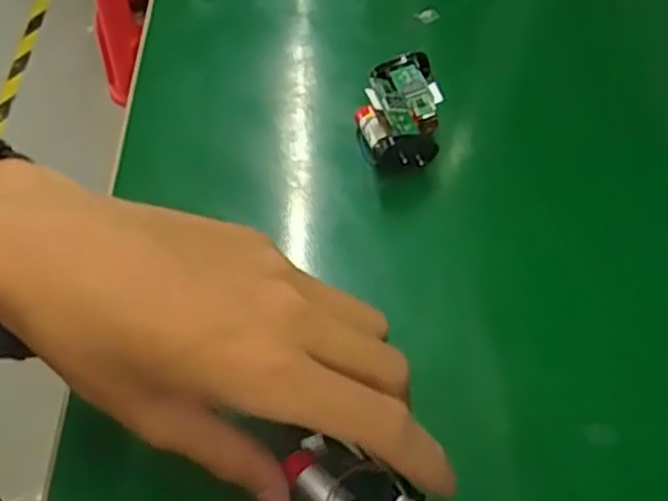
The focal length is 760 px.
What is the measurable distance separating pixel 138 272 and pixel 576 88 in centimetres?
60.8

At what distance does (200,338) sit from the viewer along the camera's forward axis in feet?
0.73

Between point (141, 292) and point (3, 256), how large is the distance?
43mm

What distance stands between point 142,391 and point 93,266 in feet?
0.14

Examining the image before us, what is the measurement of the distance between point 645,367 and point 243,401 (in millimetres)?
640

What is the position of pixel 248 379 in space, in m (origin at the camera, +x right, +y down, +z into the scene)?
(-0.025, 0.038, 0.225)

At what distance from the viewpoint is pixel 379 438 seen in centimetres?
23.8

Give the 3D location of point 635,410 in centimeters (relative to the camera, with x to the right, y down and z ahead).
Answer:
(29.9, 15.9, 76.5)

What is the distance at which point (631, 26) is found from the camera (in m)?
0.69

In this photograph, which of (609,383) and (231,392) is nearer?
(231,392)

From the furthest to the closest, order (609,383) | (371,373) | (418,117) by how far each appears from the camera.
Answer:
(609,383), (418,117), (371,373)

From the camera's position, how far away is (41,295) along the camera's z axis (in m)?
0.23

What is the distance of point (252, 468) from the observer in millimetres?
268

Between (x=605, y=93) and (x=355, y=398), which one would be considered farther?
(x=605, y=93)

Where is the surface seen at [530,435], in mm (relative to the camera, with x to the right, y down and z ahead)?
(204, 192, 795)

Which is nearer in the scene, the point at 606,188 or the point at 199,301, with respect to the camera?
the point at 199,301

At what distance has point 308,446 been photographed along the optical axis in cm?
28.7

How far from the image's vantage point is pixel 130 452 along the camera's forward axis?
291 millimetres

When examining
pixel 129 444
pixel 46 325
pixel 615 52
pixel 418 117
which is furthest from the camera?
pixel 615 52

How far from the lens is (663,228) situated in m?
0.74

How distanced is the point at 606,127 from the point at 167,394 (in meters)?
0.61

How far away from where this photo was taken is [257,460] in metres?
0.27

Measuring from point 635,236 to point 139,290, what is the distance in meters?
0.64
